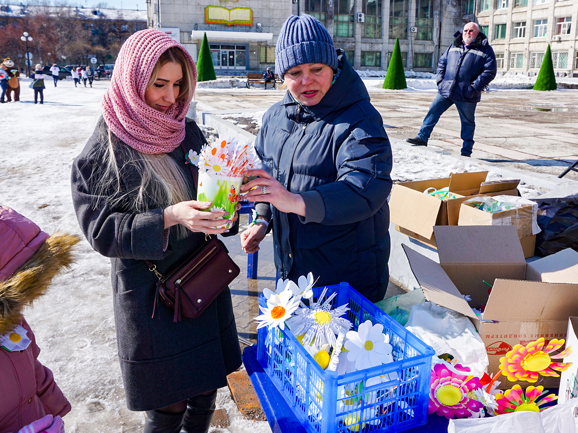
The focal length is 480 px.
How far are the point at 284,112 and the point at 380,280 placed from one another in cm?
90

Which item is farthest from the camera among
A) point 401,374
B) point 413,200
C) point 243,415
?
point 413,200

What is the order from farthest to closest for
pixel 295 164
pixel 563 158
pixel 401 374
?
pixel 563 158 → pixel 295 164 → pixel 401 374

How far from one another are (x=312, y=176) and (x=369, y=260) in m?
0.45

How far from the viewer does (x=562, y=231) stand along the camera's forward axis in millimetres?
3289

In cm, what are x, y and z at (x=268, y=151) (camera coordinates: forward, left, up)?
(231, 10, 31)

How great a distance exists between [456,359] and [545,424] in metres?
0.52

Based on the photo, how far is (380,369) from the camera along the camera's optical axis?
125 centimetres

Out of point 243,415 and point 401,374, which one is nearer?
point 401,374

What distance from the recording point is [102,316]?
356 centimetres

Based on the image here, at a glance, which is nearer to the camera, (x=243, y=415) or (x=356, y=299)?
(x=356, y=299)

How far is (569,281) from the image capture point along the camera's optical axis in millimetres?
2123

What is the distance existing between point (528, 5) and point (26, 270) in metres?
54.0

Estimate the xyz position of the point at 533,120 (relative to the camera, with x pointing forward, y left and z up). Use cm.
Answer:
(1335, -688, 271)

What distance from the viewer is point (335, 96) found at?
6.65ft

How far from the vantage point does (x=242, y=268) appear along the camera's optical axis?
447cm

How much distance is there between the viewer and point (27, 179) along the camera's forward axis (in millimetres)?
7775

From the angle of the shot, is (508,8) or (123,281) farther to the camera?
(508,8)

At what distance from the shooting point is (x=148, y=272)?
178 cm

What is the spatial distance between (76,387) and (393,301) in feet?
6.15

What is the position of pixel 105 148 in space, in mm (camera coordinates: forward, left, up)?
(1695, 640, 236)

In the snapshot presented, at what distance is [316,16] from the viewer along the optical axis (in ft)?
157

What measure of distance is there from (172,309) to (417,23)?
182ft
